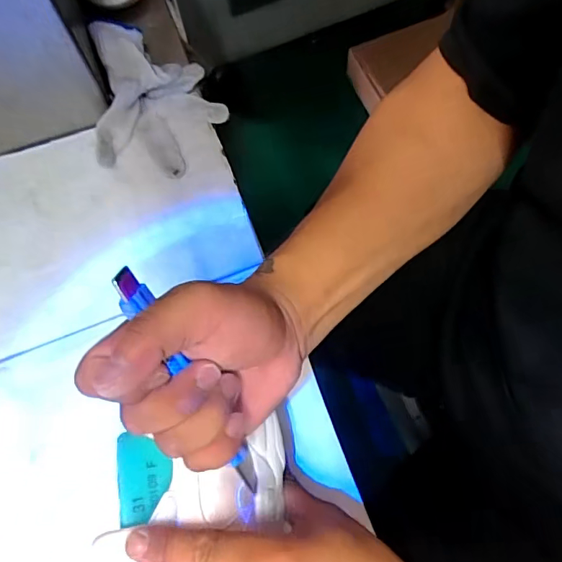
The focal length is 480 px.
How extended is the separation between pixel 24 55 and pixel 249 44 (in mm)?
1001

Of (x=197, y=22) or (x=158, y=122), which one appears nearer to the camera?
(x=158, y=122)

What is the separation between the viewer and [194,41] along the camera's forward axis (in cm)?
121.4

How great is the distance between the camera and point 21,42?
388 mm

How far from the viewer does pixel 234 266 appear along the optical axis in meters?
0.435

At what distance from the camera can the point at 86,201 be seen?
1.515 ft

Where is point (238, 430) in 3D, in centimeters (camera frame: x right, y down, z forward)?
(-2.3, 8.1, 26.2)

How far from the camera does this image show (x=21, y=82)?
1.380ft

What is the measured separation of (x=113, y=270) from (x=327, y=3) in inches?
44.01

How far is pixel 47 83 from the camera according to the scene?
42.8cm

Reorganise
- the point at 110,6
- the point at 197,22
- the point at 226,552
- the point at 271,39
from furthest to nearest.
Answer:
1. the point at 271,39
2. the point at 197,22
3. the point at 110,6
4. the point at 226,552

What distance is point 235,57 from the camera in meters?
1.320

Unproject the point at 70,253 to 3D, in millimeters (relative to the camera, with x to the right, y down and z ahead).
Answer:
(-190, -24, 443)

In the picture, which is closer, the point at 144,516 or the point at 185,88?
the point at 144,516

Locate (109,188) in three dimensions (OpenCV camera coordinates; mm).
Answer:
(-163, -88, 465)

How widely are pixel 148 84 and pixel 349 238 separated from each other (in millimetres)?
296

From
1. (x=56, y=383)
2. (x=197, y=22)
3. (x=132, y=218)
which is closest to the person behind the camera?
(x=56, y=383)

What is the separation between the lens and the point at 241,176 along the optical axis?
4.109 ft

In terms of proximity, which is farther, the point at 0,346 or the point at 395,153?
the point at 0,346

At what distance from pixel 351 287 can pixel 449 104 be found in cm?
13.6

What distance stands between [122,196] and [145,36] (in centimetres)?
19.4

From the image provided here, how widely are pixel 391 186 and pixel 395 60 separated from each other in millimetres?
1233

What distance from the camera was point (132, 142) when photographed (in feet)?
1.540
